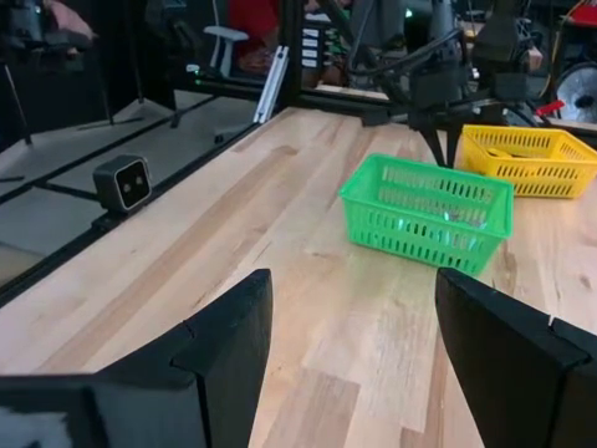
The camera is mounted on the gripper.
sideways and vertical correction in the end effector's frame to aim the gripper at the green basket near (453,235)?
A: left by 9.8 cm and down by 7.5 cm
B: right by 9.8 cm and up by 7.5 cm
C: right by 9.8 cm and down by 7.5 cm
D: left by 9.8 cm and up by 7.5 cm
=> C: right by 9.8 cm and down by 7.5 cm
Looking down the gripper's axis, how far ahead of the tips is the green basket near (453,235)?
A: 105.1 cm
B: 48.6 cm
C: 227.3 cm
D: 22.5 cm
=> D: 22.5 cm
